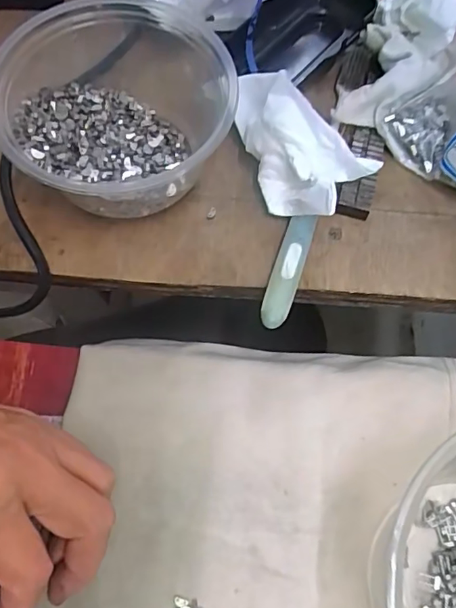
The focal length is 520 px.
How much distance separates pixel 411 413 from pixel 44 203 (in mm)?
230

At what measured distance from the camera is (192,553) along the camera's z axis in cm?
24.5

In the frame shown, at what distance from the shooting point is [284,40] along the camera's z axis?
33.0 cm

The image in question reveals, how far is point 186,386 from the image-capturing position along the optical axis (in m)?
0.280

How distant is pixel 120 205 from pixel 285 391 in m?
0.129

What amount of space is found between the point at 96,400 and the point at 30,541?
84 millimetres

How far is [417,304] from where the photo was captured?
27.4 cm

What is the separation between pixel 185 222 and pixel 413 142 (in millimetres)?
134

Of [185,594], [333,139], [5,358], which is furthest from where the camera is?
[5,358]

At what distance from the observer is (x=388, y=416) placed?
0.281 meters

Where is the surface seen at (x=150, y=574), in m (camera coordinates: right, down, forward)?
(-0.036, 0.127, 0.242)

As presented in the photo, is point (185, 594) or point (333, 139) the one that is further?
point (333, 139)

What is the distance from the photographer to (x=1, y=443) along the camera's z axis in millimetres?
211

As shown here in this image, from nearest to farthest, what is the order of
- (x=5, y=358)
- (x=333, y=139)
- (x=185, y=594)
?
(x=185, y=594) → (x=333, y=139) → (x=5, y=358)

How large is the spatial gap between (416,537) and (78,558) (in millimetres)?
163

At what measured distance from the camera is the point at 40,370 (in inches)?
11.39

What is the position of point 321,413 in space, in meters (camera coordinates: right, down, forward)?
(0.050, 0.059, 0.278)

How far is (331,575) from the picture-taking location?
247mm

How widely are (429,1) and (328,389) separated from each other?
217 mm

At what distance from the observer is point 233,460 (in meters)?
0.259

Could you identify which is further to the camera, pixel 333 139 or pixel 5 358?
pixel 5 358

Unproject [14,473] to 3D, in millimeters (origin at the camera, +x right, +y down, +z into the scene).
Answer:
(-84, 67, 203)
